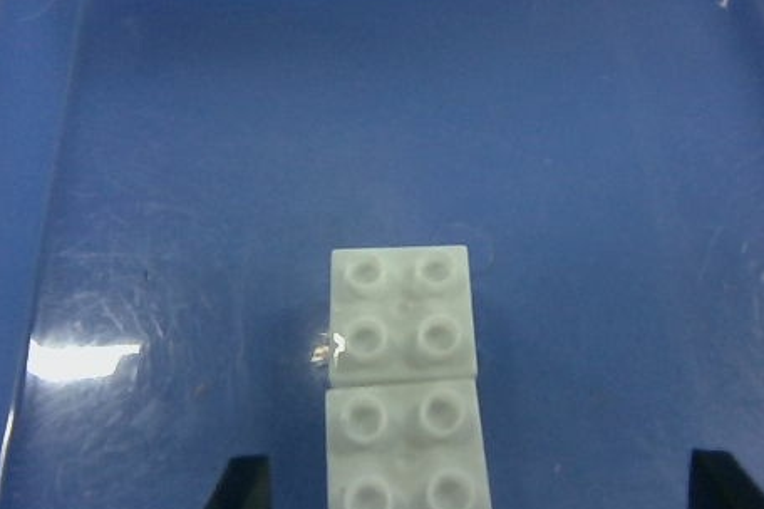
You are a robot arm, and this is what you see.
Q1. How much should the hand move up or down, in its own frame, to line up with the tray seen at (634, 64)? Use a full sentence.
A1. The up/down offset of the tray seen at (634, 64) from the tool axis, in the tool frame, is 90 millimeters up.

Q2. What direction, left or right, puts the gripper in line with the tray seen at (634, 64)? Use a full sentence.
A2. With respect to the fingers, the tray seen at (634, 64) is located on the right.

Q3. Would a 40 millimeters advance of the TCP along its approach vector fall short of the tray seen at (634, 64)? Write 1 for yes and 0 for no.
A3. 1

